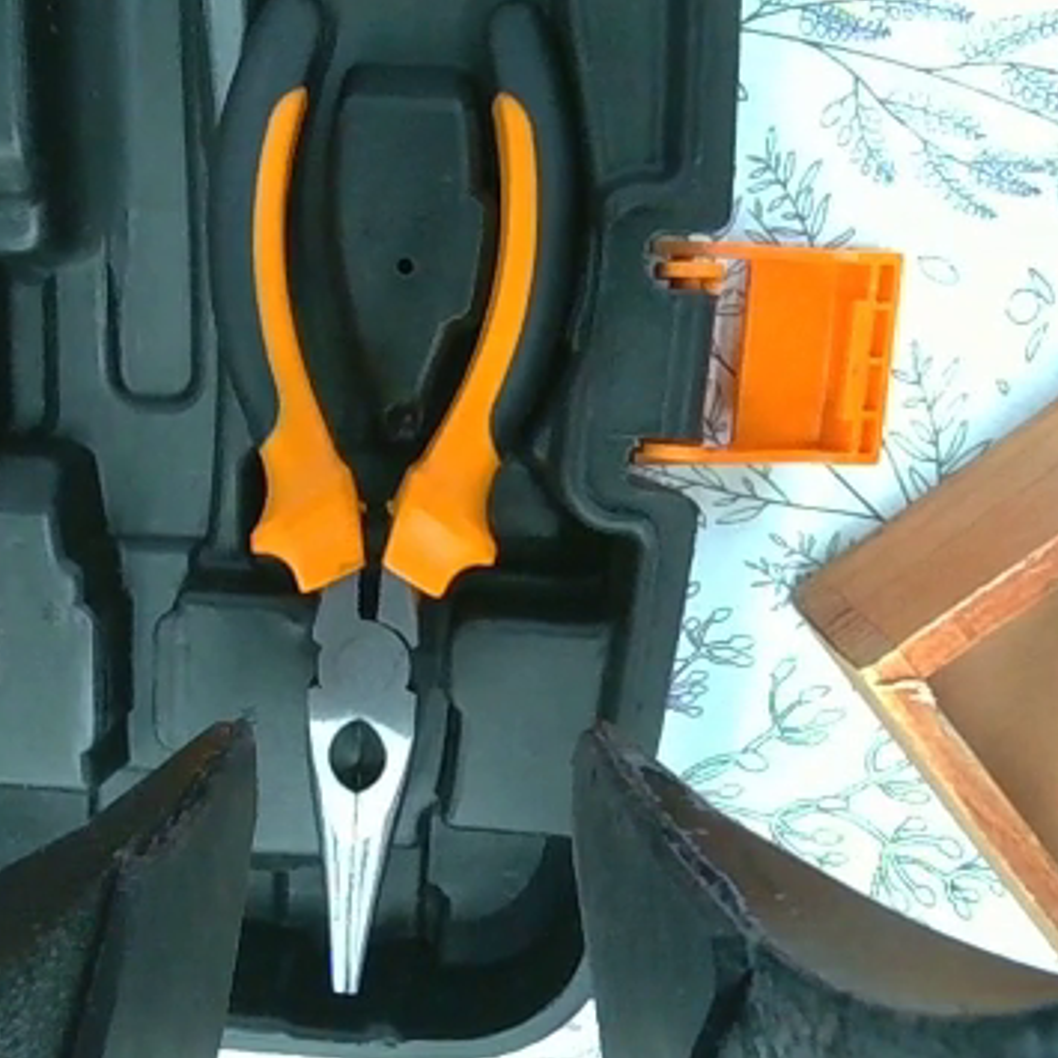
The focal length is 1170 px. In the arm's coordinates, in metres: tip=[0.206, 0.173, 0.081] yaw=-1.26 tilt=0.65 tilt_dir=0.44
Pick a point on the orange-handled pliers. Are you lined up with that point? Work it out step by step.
Orange-handled pliers: at (311, 511)
Going straight down, the gripper lands at: (442, 649)
Error right in the image ~ -0.021 m
Error up in the image ~ 0.024 m
Image right, in the arm's axes = (cos(yaw), sin(yaw)) = (cos(-1.26), sin(-1.26)) = (0.306, -0.952)
Image up, in the arm's axes = (-sin(yaw), cos(yaw)) = (0.952, 0.306)
Move = error right * image right + error up * image up = -0.021 * (0.306, -0.952) + 0.024 * (0.952, 0.306) = (0.016, 0.027) m
New position = tip + move = (0.206, 0.173) + (0.016, 0.027) = (0.222, 0.200) m
Distance to move = sqrt(0.016**2 + 0.027**2) = 0.031 m
Lined up (within 0.02 m)? 0.031 >= 0.02, so no
